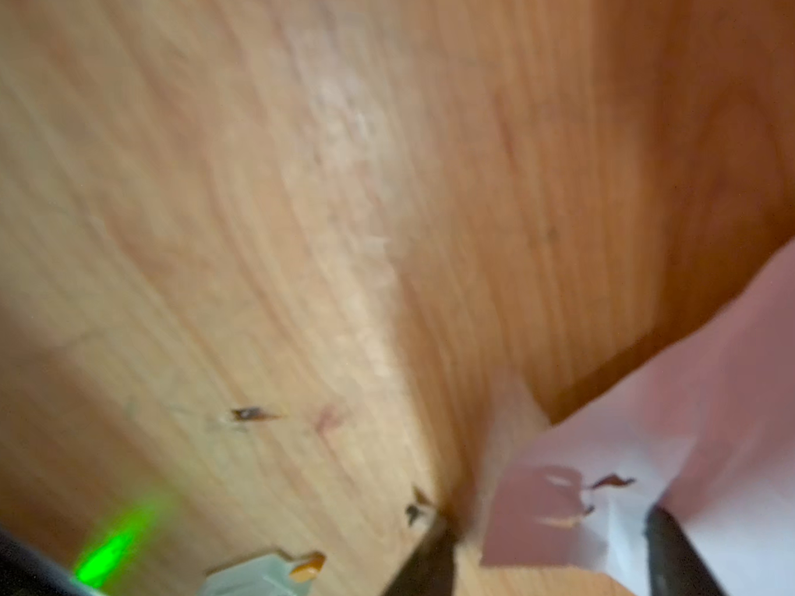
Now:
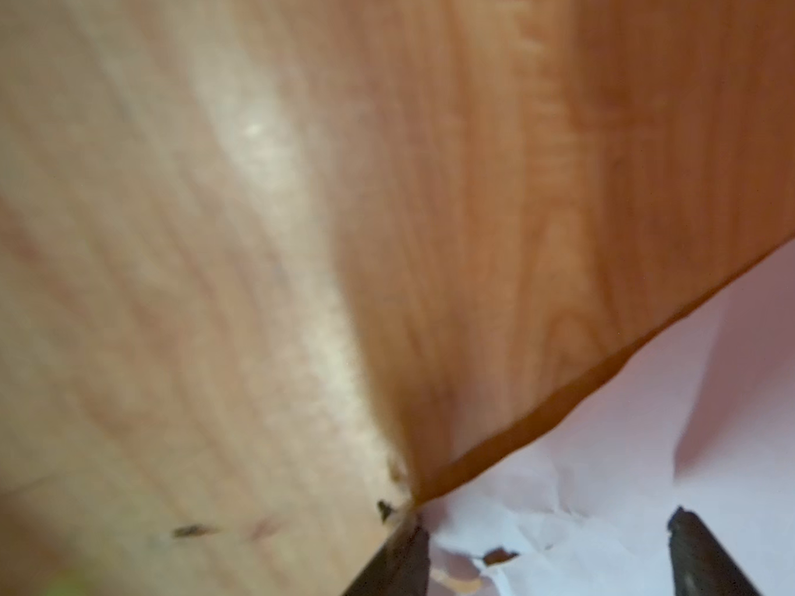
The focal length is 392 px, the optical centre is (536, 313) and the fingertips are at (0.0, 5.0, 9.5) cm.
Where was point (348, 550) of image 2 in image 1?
[423, 455]
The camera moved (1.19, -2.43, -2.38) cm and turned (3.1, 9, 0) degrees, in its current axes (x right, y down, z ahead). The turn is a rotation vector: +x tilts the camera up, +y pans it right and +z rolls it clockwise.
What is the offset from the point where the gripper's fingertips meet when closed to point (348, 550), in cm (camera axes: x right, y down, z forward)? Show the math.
Same point in image 1: (423, 455)
Lens distortion: small, but non-square pixels can throw off triangulation
Estimated depth ≈ 9.9 cm
Right of the camera ≈ -4.8 cm
Down from the camera ≈ 5.6 cm
From the fingertips = (right, down, depth) − fingertips = (-4.8, 5.6, 9.9) − (0.0, 5.0, 9.5) = (-4.8, 0.6, 0.4) cm
Would the fingertips close on that exact spot? maybe
